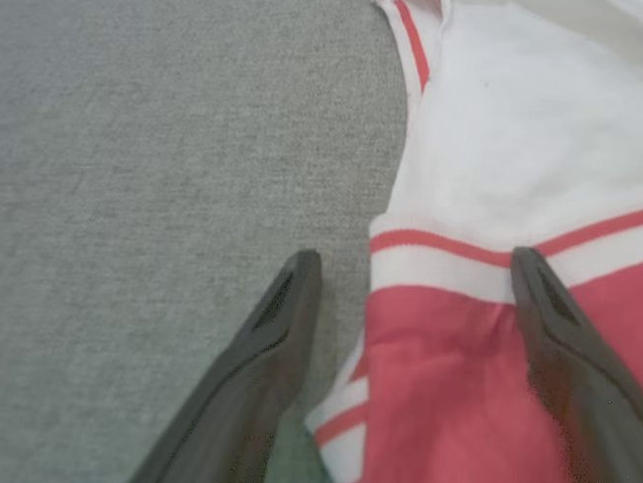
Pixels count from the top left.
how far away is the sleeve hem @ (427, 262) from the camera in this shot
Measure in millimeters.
About 95mm.
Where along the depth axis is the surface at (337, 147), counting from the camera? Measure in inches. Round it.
About 5in.
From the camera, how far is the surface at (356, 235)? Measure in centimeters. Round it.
About 11cm.
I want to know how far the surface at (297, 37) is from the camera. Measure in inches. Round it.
About 7in.
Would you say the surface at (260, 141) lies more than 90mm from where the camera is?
Yes.
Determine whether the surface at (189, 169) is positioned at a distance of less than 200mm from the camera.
Yes.
